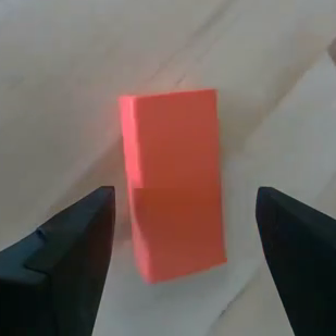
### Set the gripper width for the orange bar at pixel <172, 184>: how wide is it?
About 3.0cm.

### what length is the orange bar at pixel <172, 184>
Estimated 6.1cm.

